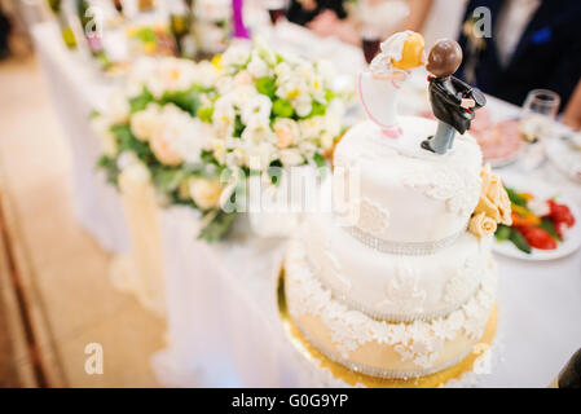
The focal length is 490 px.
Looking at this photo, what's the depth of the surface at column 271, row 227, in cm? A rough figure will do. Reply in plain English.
The distance between the lens and the surface at column 271, row 227 is 89 cm.

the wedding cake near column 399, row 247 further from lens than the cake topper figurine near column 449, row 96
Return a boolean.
True

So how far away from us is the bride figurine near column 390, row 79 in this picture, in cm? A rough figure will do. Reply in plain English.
Along the camera's viewing axis, the bride figurine near column 390, row 79 is 57 cm out.

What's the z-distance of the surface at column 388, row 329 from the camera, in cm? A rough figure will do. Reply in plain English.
The z-distance from the camera to the surface at column 388, row 329 is 64 cm.

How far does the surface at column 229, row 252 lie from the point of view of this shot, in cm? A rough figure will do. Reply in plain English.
The surface at column 229, row 252 has a depth from the camera of 89 cm.

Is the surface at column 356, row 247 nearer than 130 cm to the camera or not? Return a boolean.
True

